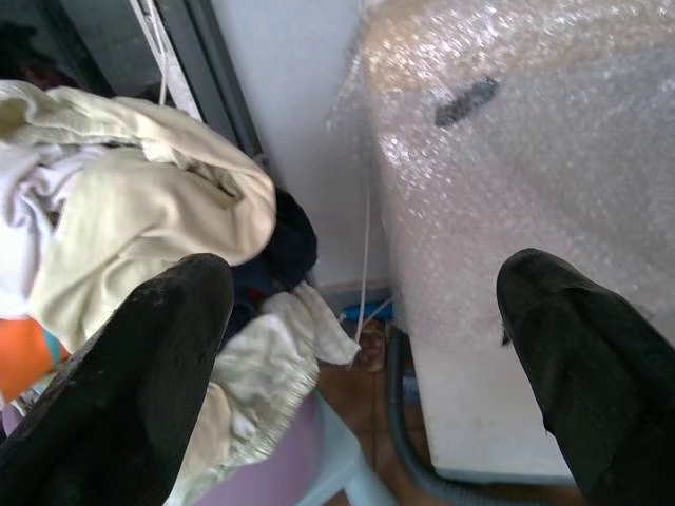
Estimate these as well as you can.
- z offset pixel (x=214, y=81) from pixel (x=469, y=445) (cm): 12.4
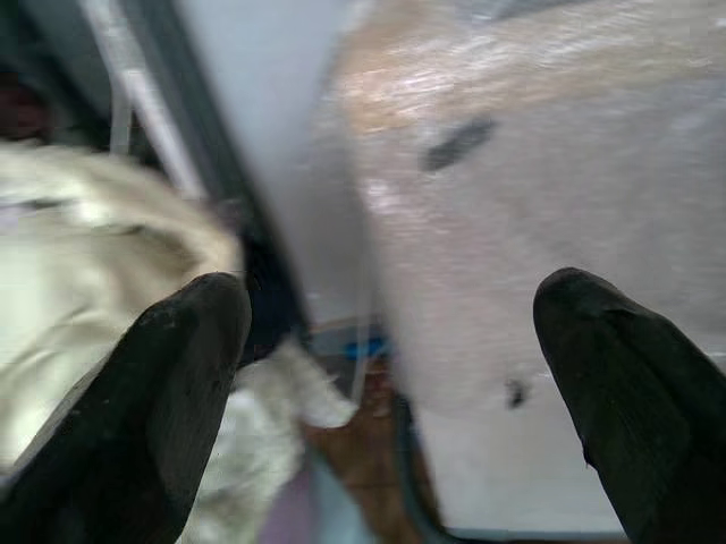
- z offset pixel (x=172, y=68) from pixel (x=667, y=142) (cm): 47.1
